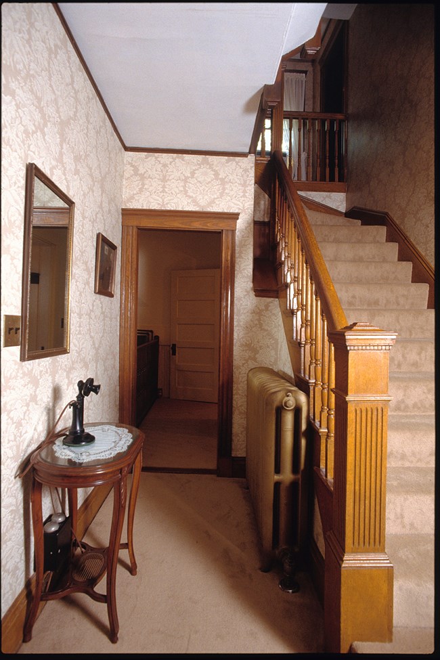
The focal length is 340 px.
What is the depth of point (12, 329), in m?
1.335
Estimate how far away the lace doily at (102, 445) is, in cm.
161.4
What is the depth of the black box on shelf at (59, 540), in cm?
155.0
